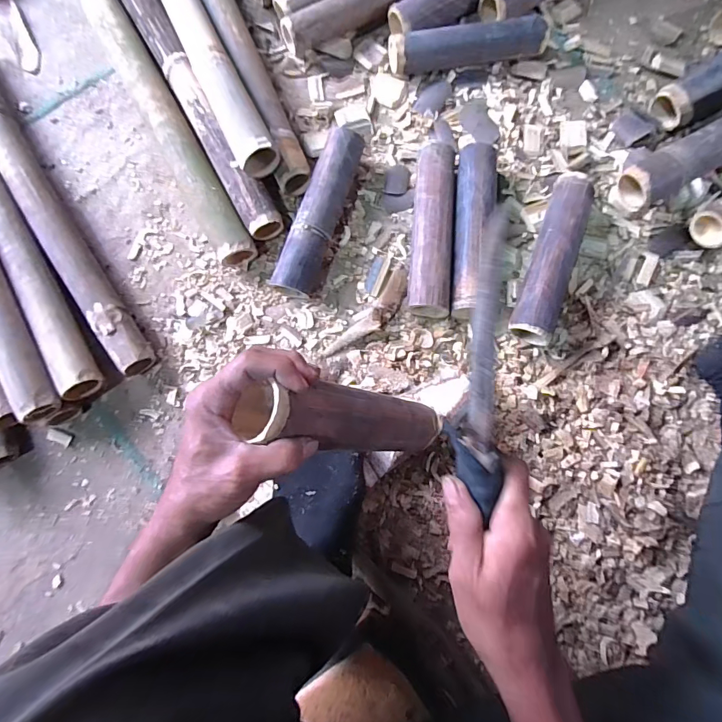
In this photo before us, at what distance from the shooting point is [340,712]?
456mm

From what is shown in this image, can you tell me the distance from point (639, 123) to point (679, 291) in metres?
0.289

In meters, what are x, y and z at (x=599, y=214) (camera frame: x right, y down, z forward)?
(0.378, -0.234, 0.614)

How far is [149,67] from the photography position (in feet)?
2.105

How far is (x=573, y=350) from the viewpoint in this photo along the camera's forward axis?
1.934 feet

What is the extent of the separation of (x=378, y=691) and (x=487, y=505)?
285mm

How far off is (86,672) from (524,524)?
0.249 m

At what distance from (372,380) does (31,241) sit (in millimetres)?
530

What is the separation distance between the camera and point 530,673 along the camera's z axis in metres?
0.281

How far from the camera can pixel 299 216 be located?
590 mm

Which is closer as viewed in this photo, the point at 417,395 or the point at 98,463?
the point at 417,395

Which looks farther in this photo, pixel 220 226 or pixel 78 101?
pixel 78 101

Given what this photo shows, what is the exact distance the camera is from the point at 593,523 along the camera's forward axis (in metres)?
0.551

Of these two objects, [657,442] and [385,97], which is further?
[385,97]

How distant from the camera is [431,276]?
569 millimetres

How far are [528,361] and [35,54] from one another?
3.217 ft

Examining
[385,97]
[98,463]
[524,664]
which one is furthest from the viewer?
[385,97]

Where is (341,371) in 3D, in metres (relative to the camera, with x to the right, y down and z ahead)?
(-0.025, 0.012, 0.598)

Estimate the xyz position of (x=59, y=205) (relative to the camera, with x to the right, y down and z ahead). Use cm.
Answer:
(-45.7, -24.0, 64.2)

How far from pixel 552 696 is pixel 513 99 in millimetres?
770

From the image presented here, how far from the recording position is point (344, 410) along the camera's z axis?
36.8 centimetres

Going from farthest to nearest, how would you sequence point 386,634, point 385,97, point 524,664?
point 385,97, point 386,634, point 524,664

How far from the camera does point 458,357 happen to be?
23.47 inches
